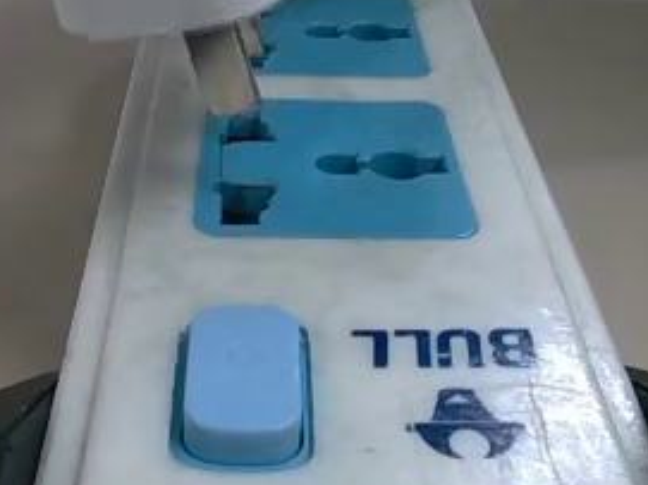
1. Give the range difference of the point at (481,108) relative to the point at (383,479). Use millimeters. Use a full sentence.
The distance from the camera to the point at (481,108) exceeds that to the point at (383,479) by 57mm.
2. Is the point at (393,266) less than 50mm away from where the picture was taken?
no
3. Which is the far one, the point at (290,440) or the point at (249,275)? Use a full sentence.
Between the point at (249,275) and the point at (290,440), the one that lies farther from the camera is the point at (249,275).
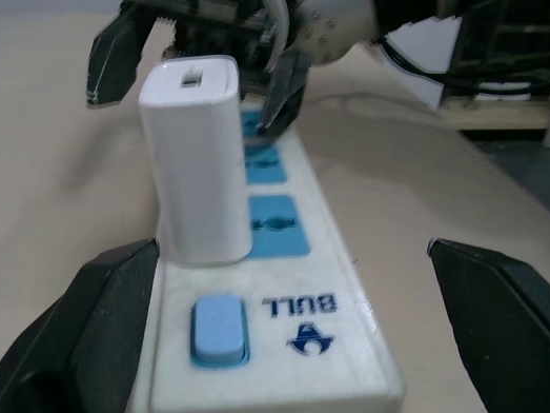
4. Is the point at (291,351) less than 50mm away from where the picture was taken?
no
